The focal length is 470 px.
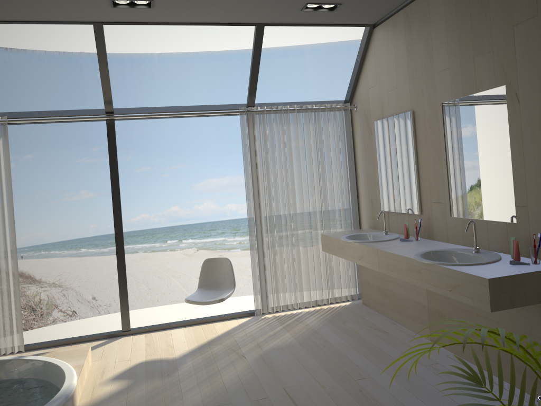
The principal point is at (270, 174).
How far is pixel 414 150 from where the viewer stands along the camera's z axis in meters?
3.91

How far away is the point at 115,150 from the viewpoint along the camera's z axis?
4449 millimetres

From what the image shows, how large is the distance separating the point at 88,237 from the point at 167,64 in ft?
19.0

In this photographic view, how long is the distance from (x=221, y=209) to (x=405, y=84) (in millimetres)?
11339

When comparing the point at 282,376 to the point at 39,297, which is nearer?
the point at 282,376

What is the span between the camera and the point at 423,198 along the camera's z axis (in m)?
3.88

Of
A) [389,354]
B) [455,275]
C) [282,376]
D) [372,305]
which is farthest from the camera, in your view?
[372,305]

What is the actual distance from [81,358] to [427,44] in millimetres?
3598

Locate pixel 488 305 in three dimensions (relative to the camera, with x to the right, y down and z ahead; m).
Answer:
(1.14, 0.68, 2.43)

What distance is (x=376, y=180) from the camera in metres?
4.64

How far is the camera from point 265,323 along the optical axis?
175 inches

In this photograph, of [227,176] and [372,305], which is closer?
[372,305]

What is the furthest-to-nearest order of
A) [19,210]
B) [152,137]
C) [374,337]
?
1. [152,137]
2. [19,210]
3. [374,337]

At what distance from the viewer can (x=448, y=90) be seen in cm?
346

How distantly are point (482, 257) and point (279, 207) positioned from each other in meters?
2.17

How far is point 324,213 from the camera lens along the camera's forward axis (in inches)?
193

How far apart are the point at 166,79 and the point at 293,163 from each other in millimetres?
10838

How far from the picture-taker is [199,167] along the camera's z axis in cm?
1480

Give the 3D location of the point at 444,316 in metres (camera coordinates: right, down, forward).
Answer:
(1.30, 1.06, 3.49)

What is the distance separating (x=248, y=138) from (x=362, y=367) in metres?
2.39

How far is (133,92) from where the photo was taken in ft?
47.3

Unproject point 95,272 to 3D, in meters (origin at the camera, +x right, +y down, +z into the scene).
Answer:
(-5.20, 2.89, 13.87)

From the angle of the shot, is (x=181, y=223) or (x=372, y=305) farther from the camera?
(x=181, y=223)
